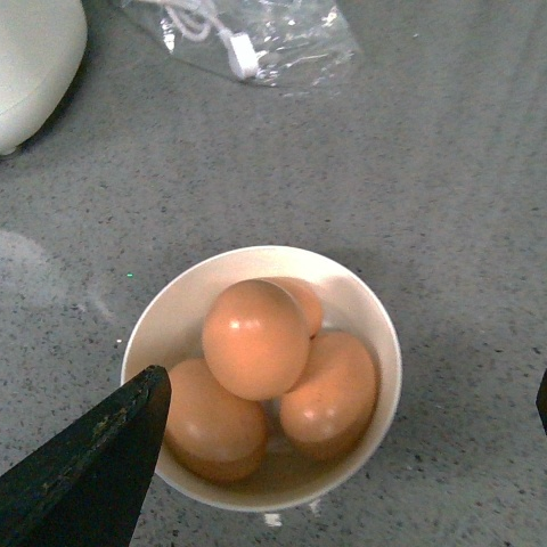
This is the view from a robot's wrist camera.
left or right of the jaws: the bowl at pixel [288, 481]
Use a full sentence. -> The bowl at pixel [288, 481] is positioned to the gripper's left.
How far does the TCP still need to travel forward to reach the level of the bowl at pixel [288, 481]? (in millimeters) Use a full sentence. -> Moving straight along its axis, the tool tip reaches the level of the bowl at pixel [288, 481] after 41 millimeters.
